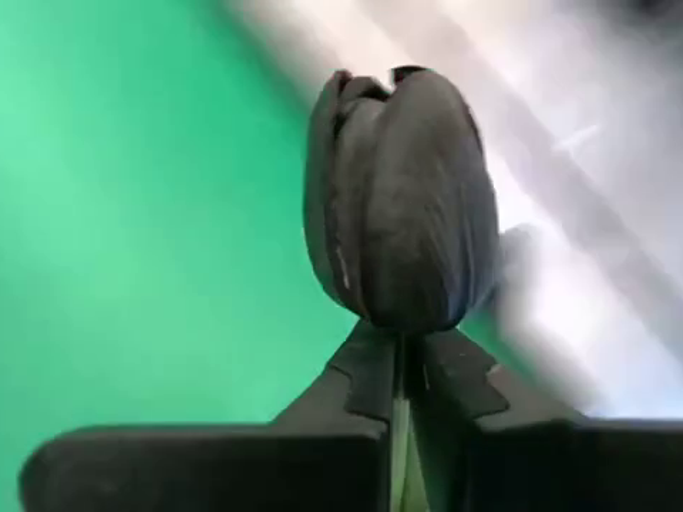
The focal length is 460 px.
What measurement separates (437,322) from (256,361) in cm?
25.6

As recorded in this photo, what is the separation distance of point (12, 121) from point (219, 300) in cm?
19.7

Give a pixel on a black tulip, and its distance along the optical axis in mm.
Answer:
(399, 199), 86 mm

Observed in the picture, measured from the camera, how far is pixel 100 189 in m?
0.334

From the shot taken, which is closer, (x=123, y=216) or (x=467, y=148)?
(x=467, y=148)

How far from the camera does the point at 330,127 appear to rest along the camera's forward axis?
3.76 inches

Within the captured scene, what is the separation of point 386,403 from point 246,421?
26.9 cm

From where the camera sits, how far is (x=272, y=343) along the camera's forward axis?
33.5 centimetres

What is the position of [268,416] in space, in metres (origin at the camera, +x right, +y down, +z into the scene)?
(-0.050, 0.109, 0.315)

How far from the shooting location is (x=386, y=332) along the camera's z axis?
90 millimetres

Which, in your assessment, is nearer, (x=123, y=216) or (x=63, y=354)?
(x=63, y=354)

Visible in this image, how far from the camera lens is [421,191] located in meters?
0.086

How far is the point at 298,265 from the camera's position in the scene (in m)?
0.369

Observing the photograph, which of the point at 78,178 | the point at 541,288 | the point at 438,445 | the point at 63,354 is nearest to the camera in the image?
the point at 438,445

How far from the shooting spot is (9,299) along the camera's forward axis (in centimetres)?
28.7

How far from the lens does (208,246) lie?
34.7 cm

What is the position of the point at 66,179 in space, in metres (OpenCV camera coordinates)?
(-0.196, -0.054, 0.328)

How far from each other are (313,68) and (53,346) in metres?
0.334
